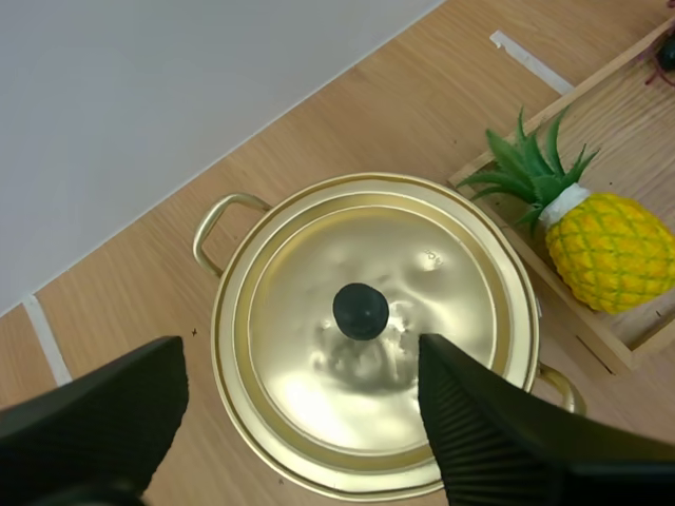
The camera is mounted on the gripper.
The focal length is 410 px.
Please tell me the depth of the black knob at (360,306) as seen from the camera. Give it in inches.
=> roughly 7.4 in
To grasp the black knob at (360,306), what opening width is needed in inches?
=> roughly 1.1 in
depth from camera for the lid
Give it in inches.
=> roughly 8.1 in
